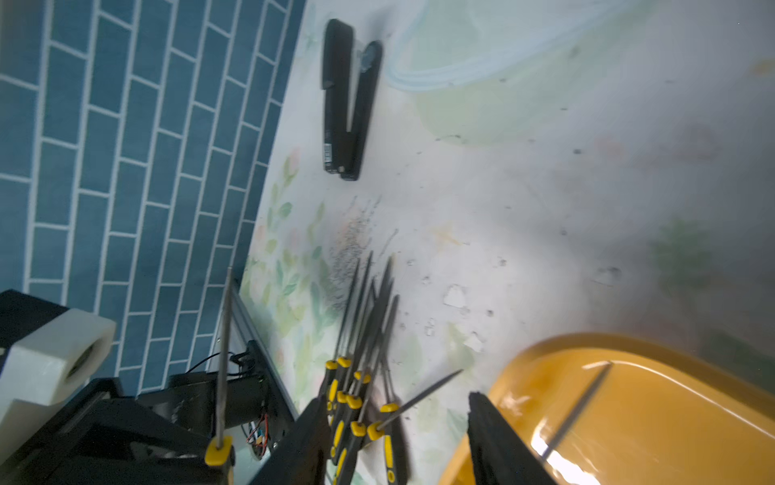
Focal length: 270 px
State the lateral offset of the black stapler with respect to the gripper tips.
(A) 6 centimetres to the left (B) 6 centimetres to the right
A
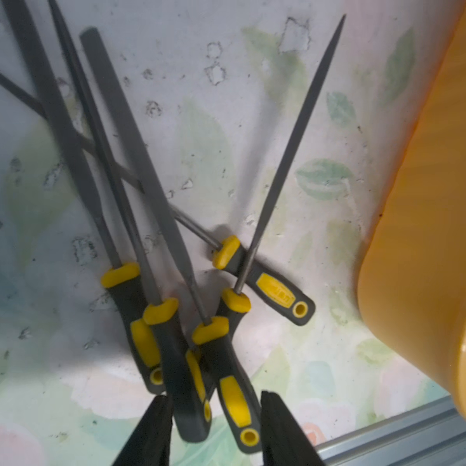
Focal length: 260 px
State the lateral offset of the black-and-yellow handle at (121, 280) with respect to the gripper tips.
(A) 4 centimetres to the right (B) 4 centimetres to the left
B
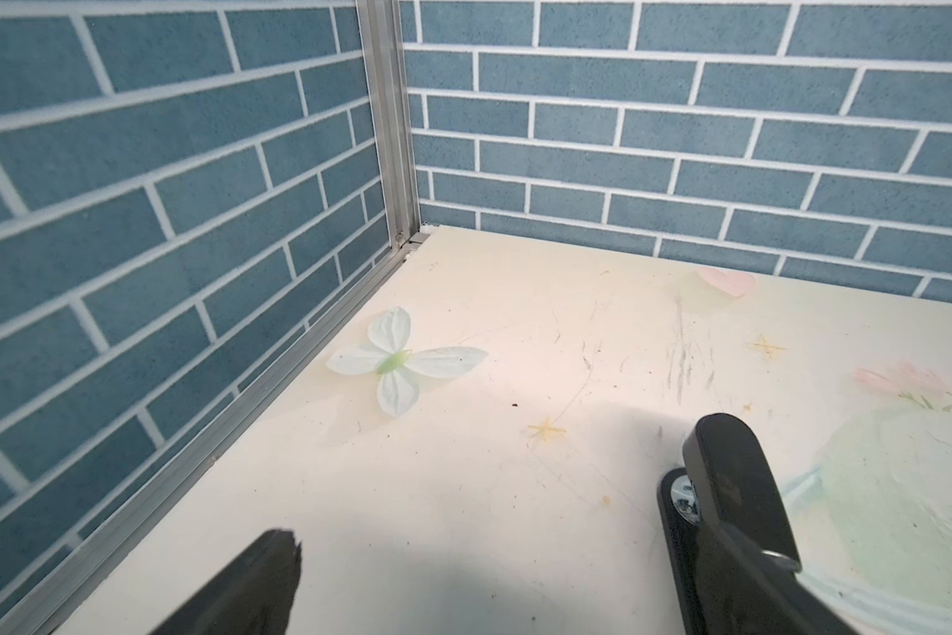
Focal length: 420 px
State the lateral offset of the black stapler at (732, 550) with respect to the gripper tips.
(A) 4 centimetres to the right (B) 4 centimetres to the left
A
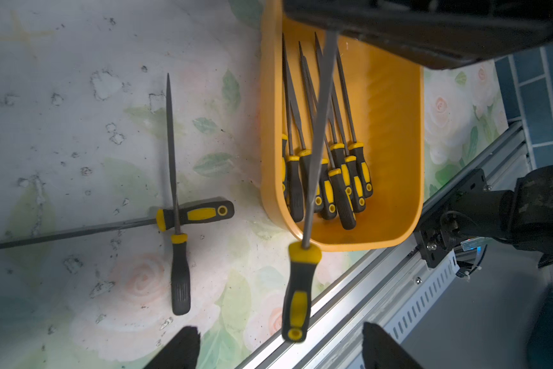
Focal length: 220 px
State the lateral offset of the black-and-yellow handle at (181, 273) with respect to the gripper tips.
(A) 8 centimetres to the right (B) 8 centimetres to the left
B
